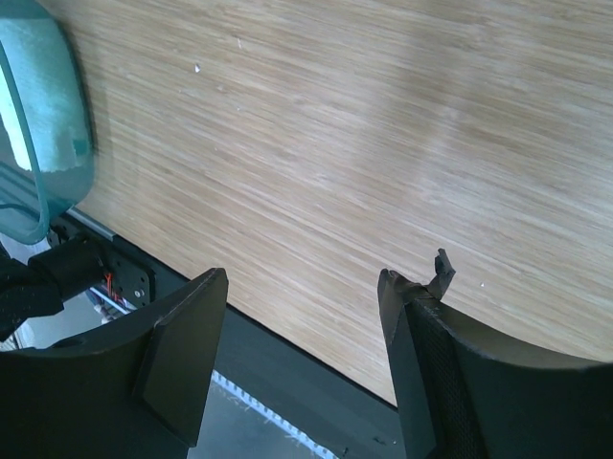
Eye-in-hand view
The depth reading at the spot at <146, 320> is 9 cm.
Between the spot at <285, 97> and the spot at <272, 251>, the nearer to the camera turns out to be the spot at <285, 97>.
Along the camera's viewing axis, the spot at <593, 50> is 17 cm out.
